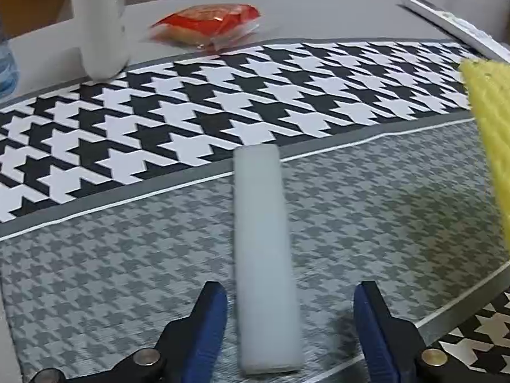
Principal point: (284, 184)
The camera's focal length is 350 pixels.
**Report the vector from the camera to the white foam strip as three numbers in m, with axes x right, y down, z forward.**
-0.010, 0.024, 0.137

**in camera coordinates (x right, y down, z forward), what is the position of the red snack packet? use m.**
-0.064, -0.137, 0.244

